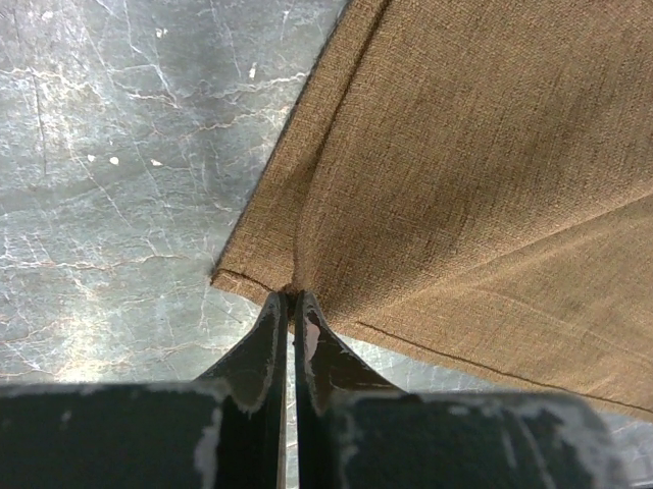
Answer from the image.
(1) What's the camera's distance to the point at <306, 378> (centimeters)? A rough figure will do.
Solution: It's about 8 centimeters away.
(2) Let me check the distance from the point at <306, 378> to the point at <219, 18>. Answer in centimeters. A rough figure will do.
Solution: About 11 centimeters.
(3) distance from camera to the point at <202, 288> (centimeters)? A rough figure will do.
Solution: About 19 centimeters from the camera.
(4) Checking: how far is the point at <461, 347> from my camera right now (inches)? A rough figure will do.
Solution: Roughly 10 inches from the viewpoint.
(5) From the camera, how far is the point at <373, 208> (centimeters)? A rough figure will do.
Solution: 17 centimeters, roughly.
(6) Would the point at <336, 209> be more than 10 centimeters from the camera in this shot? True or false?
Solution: True.
